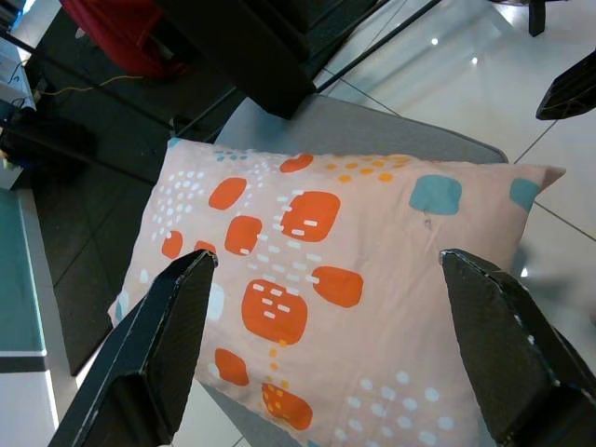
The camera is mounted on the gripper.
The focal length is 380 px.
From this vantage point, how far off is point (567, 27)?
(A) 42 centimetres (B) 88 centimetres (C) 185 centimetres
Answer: (B)
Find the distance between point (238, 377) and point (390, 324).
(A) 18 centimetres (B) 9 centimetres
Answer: (A)
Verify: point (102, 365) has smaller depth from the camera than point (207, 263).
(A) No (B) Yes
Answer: (B)
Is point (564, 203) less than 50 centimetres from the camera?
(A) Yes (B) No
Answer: (B)
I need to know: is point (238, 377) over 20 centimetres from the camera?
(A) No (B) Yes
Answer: (B)
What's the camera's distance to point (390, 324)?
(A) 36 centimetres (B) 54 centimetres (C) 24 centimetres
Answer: (A)
